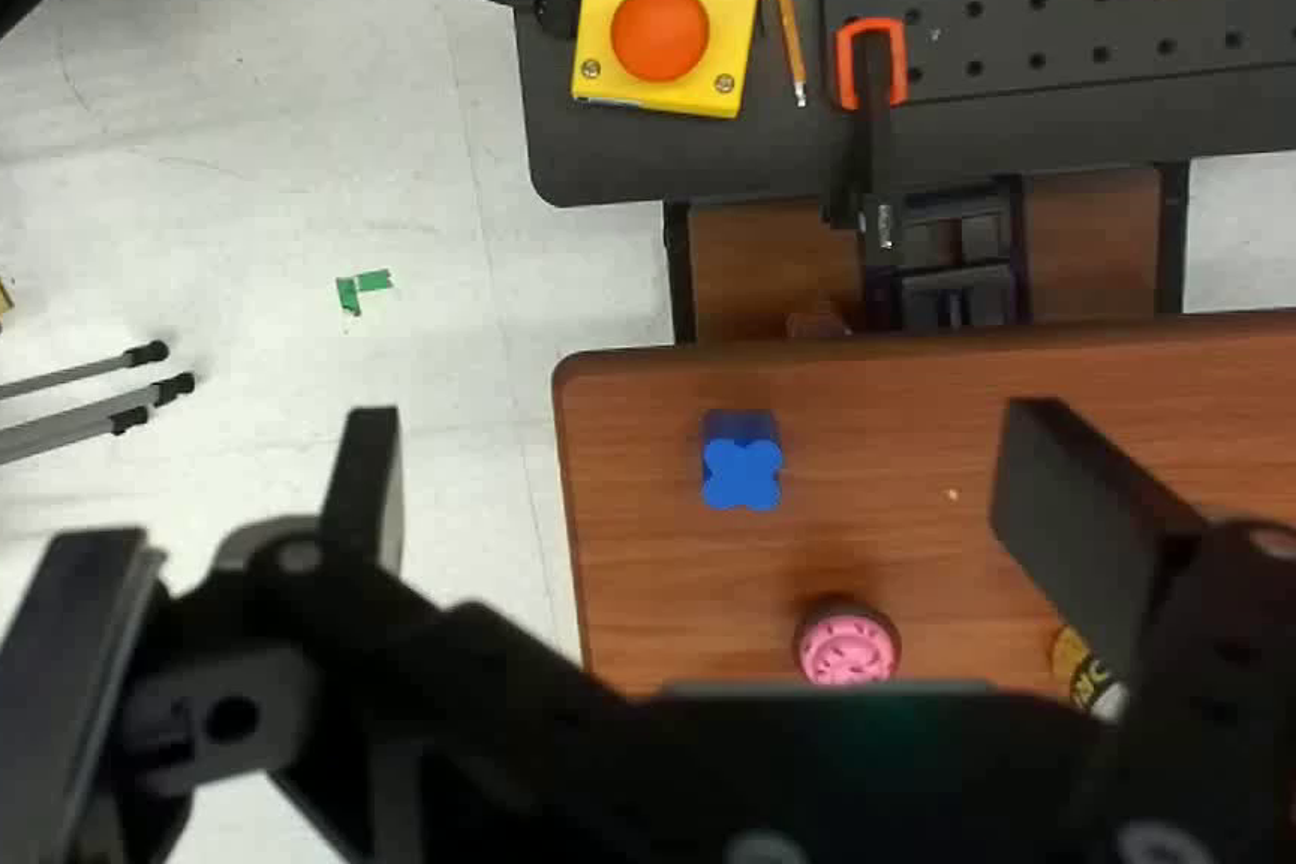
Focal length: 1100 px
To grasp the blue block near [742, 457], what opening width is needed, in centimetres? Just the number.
3.8
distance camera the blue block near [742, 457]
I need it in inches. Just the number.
20.6
